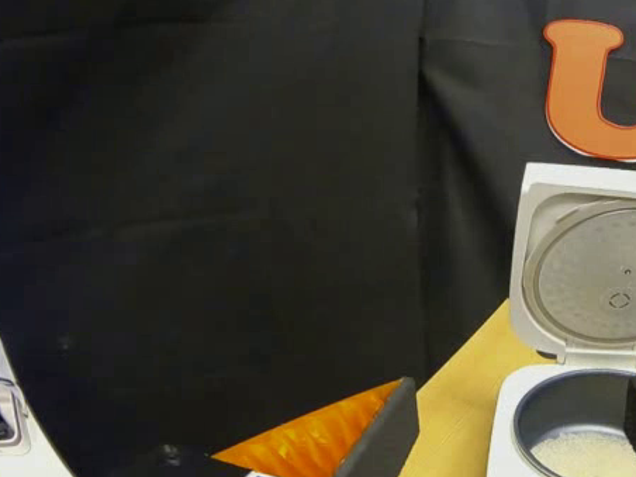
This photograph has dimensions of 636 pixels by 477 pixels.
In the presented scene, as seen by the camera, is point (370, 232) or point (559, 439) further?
point (370, 232)

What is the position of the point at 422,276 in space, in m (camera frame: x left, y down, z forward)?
(-0.249, 0.104, 1.062)

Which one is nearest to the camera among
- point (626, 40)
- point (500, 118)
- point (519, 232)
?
point (519, 232)

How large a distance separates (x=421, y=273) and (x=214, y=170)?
1.873ft

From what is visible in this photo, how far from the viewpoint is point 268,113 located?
75.5 centimetres

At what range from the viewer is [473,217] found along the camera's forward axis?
0.945m

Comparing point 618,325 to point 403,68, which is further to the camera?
point 403,68

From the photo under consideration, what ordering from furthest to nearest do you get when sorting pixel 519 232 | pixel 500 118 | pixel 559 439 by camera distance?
pixel 500 118 → pixel 559 439 → pixel 519 232

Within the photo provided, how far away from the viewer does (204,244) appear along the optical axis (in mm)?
773

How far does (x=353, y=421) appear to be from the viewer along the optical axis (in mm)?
128

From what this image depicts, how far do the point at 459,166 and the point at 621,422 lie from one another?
2.239ft

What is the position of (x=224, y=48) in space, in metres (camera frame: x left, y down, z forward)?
(0.183, -0.327, 0.675)

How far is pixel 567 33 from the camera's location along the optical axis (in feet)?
2.326

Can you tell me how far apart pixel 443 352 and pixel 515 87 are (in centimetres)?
76.5

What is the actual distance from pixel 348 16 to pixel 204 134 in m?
0.358

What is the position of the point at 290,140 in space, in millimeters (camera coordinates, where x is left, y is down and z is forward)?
(56, -191, 791)

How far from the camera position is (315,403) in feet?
3.220

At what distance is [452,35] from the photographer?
0.835 meters

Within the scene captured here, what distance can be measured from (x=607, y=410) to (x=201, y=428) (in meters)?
0.760

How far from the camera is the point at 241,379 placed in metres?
0.873

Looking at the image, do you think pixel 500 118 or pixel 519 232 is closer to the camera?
pixel 519 232

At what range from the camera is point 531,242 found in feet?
1.282

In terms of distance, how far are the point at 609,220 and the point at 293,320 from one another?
0.675 meters
